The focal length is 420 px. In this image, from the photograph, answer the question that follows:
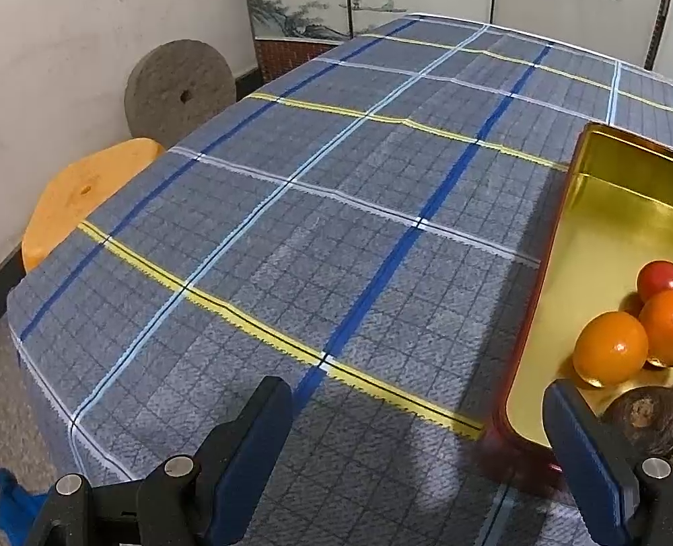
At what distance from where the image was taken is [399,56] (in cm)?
44.6

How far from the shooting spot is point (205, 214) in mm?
289

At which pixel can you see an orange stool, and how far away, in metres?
(84, 200), 0.633 metres

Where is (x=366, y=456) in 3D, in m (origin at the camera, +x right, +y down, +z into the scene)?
(0.011, 0.080, 0.168)

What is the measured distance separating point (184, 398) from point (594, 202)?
0.29m

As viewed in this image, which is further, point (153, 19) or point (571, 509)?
point (153, 19)

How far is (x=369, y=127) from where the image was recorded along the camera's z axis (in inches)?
13.33

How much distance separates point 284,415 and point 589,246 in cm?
21.6

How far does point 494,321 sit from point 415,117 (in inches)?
8.46

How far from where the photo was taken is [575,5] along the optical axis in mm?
707

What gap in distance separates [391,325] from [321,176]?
0.454ft

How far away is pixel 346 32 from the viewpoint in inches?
50.69

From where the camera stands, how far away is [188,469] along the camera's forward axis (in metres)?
0.07

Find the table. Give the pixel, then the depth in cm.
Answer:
(346, 220), 26.2 cm

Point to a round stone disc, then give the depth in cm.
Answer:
(178, 89), 136.3 cm

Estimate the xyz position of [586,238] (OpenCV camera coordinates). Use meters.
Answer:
(0.158, -0.023, 0.228)

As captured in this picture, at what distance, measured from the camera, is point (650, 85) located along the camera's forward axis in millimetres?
384

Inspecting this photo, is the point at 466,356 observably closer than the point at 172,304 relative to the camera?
Yes

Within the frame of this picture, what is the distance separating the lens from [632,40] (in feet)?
2.05

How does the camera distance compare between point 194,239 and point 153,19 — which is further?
point 153,19
